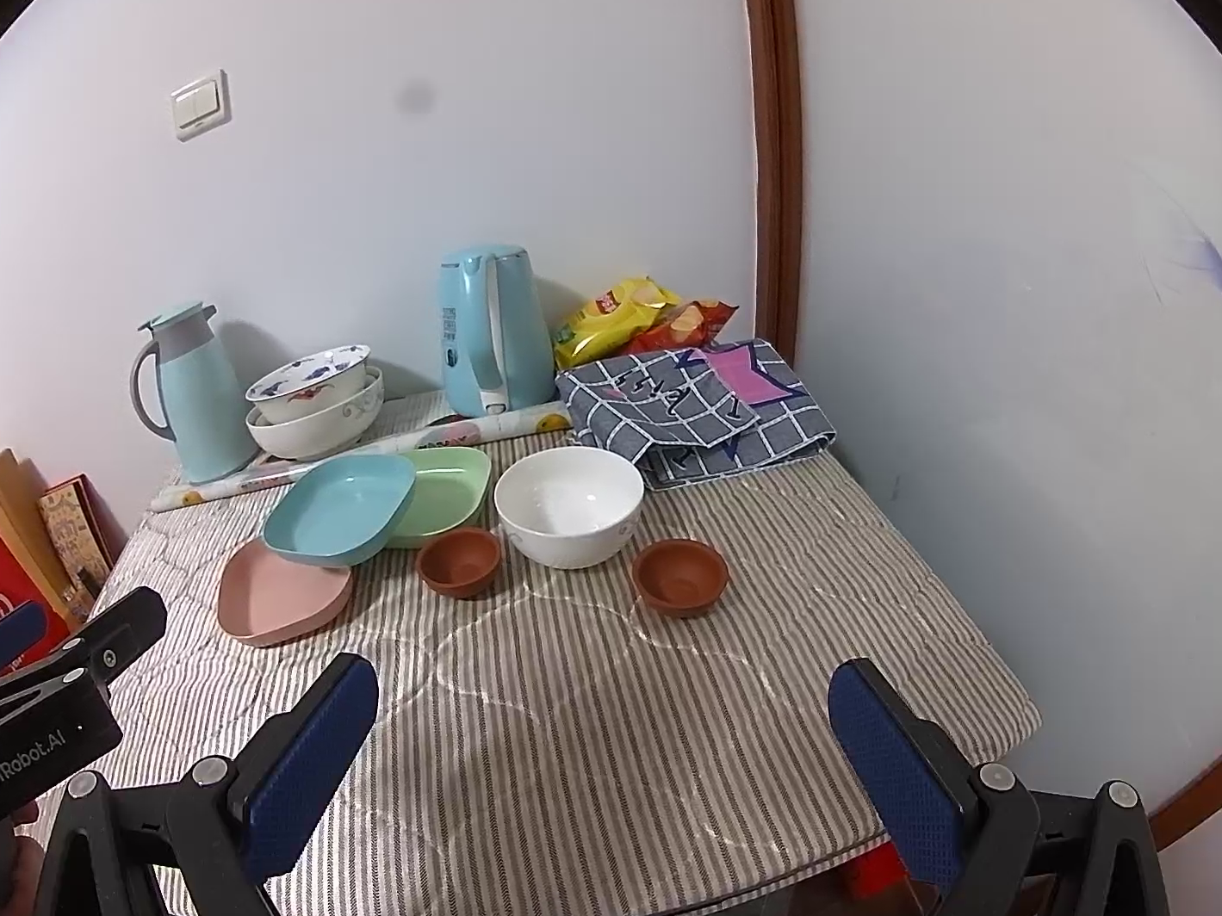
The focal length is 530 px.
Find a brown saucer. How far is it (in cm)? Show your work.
Location: (677, 575)
Endpoints: (633, 578), (728, 578)
Span in pixels = 728 - 633 = 95 px
Real span ≈ 7.2 cm
Depth = focal length * real span / span in pixels = 530 * 7.2 / 95 = 40.2 cm
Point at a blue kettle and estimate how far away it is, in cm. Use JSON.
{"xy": [495, 342], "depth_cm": 56.1}
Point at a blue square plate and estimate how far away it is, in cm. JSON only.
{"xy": [337, 516], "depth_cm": 45.6}
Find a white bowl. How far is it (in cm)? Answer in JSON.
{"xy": [567, 505], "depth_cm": 47.1}
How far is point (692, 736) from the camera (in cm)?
31.5
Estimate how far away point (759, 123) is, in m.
0.599
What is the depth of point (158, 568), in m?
0.459
